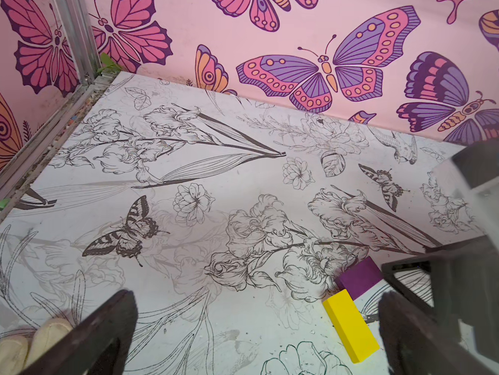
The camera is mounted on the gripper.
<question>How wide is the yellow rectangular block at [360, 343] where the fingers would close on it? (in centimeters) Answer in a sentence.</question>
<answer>The span of the yellow rectangular block at [360, 343] from edge to edge is 3.3 cm.</answer>
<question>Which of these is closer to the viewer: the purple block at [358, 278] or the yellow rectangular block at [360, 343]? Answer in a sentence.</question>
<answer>Of the purple block at [358, 278] and the yellow rectangular block at [360, 343], the camera is closer to the yellow rectangular block.</answer>
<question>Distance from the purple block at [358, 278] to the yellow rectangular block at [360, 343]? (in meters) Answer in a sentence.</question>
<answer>Measured in 3D, the distance from the yellow rectangular block at [360, 343] to the purple block at [358, 278] is 0.066 m.</answer>
